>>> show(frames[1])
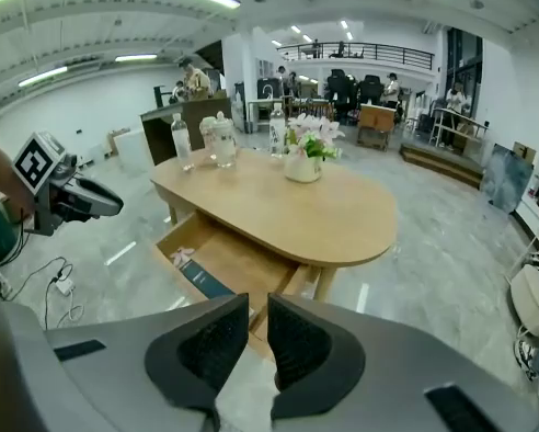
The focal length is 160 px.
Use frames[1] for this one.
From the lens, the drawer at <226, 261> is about 389 mm away.
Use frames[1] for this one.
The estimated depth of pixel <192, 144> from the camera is 1027 mm.
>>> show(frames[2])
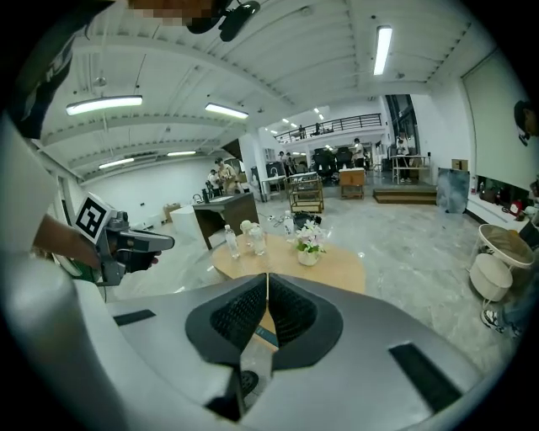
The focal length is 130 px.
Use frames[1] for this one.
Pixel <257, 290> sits 328 mm from the camera.
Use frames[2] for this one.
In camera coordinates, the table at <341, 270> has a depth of 524 mm.
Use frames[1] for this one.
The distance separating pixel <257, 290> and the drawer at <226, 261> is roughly 109 mm.
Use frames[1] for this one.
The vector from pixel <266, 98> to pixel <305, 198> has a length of 3940 mm.
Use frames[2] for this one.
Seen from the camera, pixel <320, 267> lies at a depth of 583 mm.
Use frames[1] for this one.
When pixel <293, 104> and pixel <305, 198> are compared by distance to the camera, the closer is pixel <305, 198>.
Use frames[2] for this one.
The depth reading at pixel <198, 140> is 4184 mm.
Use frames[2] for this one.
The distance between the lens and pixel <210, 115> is 2762 mm.
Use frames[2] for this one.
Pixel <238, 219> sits 1377 mm from the camera.
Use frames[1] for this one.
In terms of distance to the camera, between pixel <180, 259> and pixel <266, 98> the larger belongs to pixel <266, 98>.
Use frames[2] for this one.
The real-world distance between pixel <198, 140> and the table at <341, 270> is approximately 5648 mm.
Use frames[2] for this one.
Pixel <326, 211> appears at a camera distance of 2495 mm.
